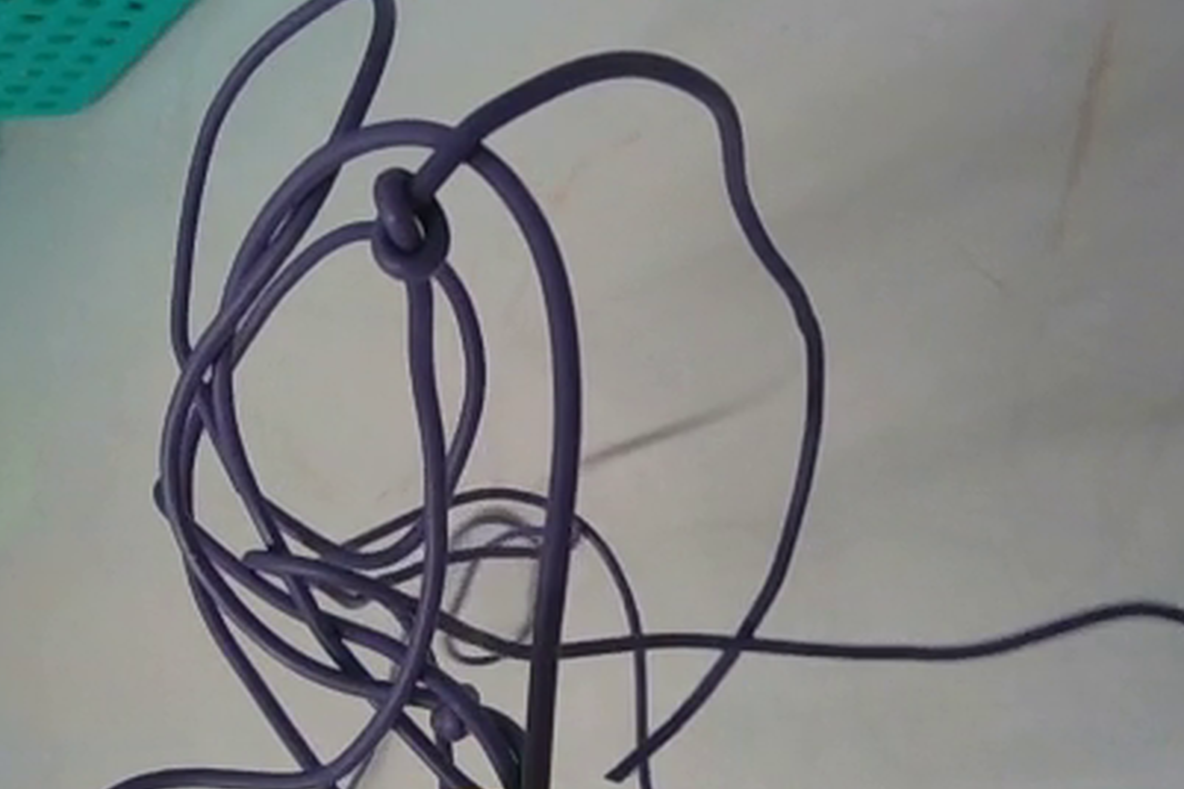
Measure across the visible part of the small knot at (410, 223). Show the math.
Physical span ≈ 1.0 cm
Opposite edges: (410, 175), (410, 281)
Span in the image = 281 - 175 = 106 px
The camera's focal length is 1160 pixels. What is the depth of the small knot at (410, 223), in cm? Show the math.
Depth = focal length * physical span / span in the image = 1160 * 1.0 / 106 = 10.9 cm
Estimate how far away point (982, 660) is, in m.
0.174
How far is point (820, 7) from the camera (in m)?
0.198
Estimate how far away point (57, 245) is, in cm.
41.2
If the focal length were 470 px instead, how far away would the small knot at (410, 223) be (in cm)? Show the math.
Depth = focal length * physical span / span in the image = 470 * 1.0 / 106 = 4.4 cm
